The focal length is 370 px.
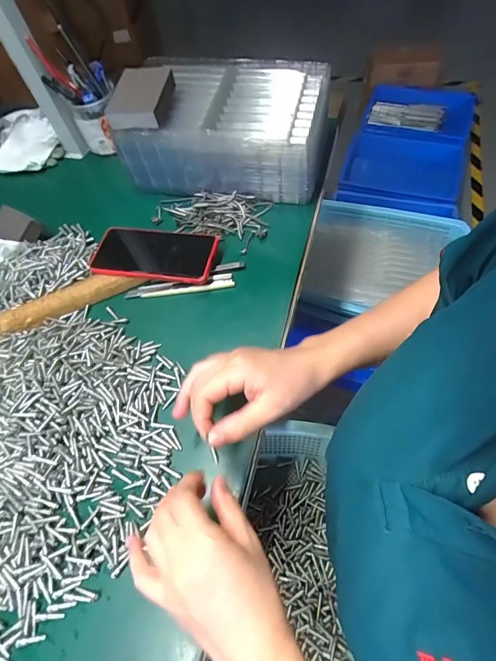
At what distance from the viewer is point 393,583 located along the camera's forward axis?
7.98 inches

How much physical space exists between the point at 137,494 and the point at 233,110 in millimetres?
472

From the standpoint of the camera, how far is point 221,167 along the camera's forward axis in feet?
1.619

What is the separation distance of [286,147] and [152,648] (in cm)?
52.0

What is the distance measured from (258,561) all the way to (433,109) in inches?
70.17

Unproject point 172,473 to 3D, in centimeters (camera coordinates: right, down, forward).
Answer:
(-7.5, 14.2, 36.3)

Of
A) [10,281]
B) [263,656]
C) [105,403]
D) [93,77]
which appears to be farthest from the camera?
[93,77]

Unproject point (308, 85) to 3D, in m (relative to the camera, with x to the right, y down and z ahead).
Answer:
(0.081, -0.327, 0.488)

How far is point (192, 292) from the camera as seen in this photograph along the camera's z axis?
475 millimetres

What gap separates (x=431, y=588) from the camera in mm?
187

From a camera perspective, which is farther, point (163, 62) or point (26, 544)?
point (163, 62)

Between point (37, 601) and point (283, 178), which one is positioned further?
point (283, 178)

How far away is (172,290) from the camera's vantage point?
474 mm

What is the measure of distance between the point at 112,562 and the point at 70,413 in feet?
0.491

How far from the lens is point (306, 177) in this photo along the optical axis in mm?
479

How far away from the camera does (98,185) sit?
2.176 ft

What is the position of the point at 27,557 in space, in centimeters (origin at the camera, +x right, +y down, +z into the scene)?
(-20.2, 20.9, 33.5)

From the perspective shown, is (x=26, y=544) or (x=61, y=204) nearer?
(x=26, y=544)

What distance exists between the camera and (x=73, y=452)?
376mm

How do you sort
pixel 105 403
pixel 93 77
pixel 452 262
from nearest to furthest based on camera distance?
pixel 452 262 → pixel 105 403 → pixel 93 77

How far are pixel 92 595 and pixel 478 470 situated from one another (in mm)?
330

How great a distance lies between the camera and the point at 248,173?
19.47 inches

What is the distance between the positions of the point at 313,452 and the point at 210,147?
16.65 inches
